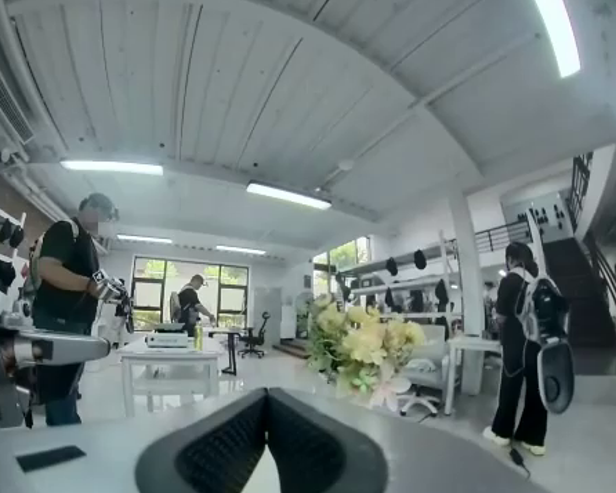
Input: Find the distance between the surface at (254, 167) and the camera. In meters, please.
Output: 2.82
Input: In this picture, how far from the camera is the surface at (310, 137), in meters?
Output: 2.40
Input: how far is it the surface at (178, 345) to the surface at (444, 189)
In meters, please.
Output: 3.92
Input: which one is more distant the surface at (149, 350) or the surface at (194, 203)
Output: surface at (194, 203)
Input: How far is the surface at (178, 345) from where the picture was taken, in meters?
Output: 1.09
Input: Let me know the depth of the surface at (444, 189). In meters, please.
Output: 3.10
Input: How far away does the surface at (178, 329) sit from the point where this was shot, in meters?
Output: 1.28
